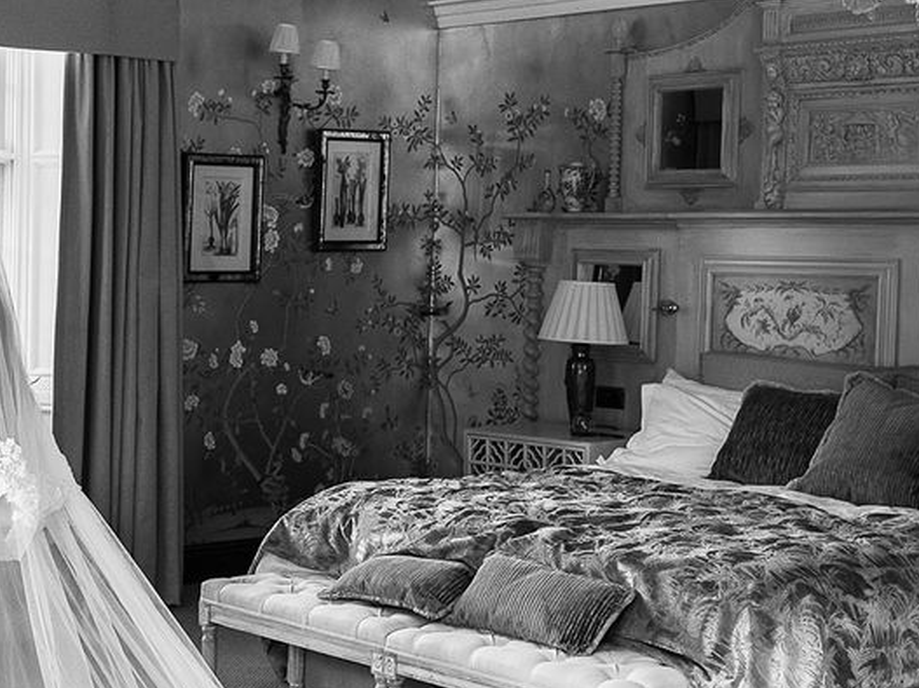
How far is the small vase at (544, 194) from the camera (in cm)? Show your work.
Edges: (550, 170), (535, 212)
Physical size ≈ 20.5 cm
Size in pixels = √((550 − 535)² + (212 − 170)²) = 45 px
Focal length ≈ 1750 px
Depth = focal length × physical size ÷ size in pixels = 1750 × 20.5 ÷ 45 = 797.2 cm
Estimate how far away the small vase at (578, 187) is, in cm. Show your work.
Edges: (581, 161), (581, 212)
Physical size ≈ 22.7 cm
Size in pixels = 212 − 161 = 51 px
Depth = focal length × physical size ÷ size in pixels = 1750 × 22.7 ÷ 51 = 778.9 cm
